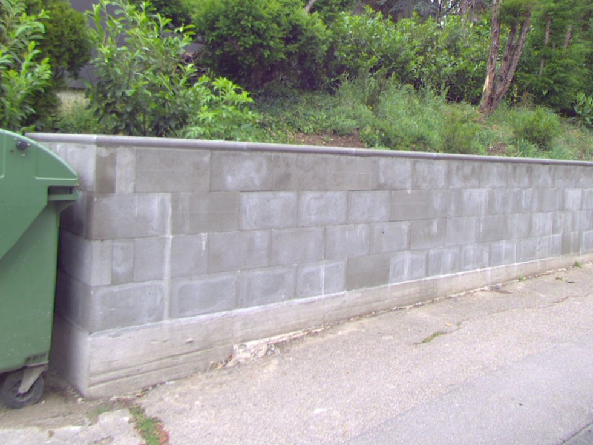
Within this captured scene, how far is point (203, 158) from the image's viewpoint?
3715 millimetres

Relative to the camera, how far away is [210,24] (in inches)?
249

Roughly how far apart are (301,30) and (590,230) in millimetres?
4192

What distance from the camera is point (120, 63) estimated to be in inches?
193

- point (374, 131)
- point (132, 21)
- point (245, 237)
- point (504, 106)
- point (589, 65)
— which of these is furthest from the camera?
point (589, 65)

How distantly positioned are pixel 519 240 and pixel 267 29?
3343 millimetres

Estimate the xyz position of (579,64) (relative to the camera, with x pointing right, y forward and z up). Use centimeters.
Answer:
(641, 1321, 342)

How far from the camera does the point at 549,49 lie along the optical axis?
11605 millimetres

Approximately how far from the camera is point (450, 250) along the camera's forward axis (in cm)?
548

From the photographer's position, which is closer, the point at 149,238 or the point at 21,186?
the point at 21,186

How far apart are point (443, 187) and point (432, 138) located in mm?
2018

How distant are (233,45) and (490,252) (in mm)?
3329

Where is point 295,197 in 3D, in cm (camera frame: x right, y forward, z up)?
(0, 422, 18)

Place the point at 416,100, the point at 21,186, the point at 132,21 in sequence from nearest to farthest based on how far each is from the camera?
the point at 21,186, the point at 132,21, the point at 416,100

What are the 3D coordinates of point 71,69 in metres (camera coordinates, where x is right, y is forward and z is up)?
(-1.93, 5.11, 1.26)

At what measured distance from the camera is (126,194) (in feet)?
11.3

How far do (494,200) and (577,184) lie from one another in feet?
5.67

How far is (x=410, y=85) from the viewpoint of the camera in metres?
9.53

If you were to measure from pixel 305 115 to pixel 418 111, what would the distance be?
7.97 feet

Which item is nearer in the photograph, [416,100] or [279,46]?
[279,46]

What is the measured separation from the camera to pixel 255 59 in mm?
6340

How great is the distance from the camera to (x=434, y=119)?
27.7ft

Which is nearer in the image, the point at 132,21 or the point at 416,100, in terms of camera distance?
the point at 132,21
